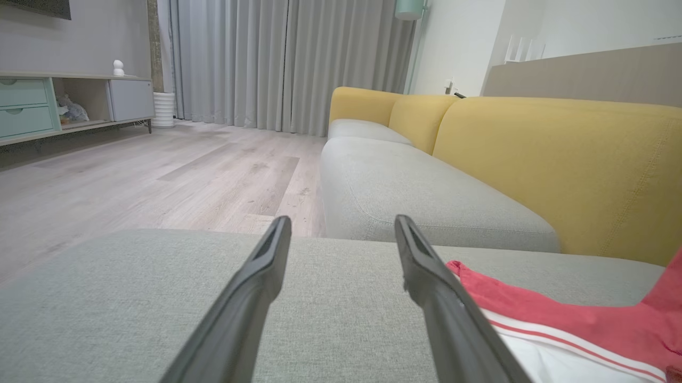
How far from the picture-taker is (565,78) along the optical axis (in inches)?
42.35

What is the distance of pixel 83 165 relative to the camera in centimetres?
149.9

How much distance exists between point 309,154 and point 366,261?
2.26 meters

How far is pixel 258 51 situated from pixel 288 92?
59.3cm

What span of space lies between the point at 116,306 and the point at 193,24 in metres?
3.94

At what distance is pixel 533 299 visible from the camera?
0.781 ft

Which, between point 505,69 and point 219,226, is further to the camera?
point 505,69

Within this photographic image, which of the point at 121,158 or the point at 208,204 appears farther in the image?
the point at 121,158

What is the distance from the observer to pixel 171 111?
2770 millimetres

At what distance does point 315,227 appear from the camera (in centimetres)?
118.5

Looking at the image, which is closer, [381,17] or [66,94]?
[66,94]

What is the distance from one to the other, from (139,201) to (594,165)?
1.67 metres

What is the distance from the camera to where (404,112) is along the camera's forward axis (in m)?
2.24

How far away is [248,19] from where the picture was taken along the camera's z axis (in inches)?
120.76

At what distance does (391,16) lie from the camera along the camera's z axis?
3.14 m

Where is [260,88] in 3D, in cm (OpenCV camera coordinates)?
(-103.8, -149.0, 336.6)

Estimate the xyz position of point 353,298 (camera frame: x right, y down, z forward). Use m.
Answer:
(0.013, 0.099, 0.267)

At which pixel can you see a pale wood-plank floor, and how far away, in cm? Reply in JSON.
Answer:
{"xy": [134, 176], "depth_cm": 145.1}
